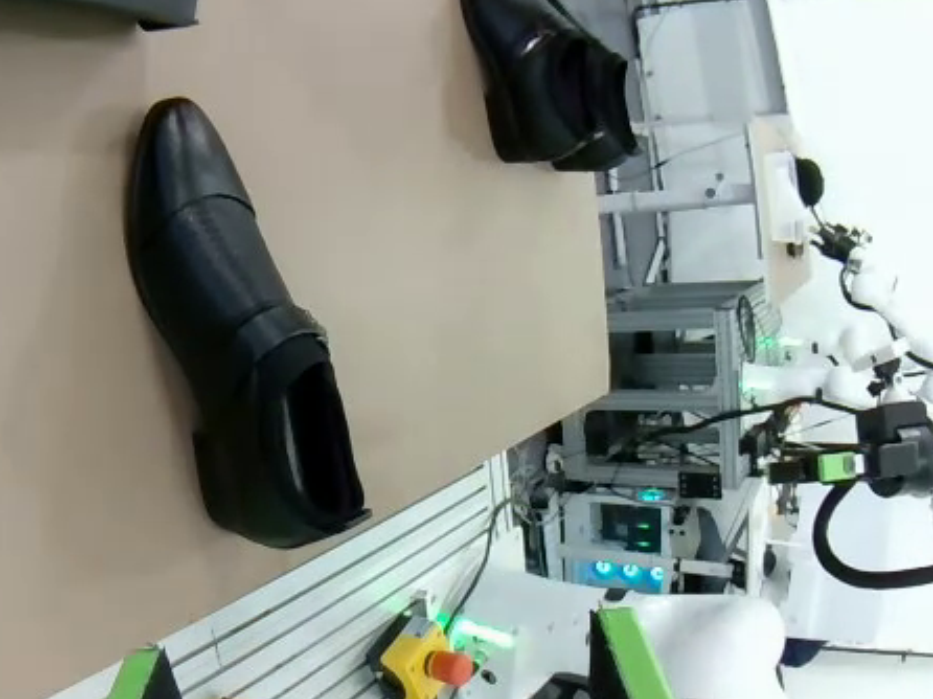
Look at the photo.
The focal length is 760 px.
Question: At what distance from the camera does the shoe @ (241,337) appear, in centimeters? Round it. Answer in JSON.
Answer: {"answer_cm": 40}

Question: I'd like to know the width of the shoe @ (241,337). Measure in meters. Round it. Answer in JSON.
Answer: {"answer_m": 0.08}

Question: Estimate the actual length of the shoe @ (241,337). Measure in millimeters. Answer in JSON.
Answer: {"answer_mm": 267}

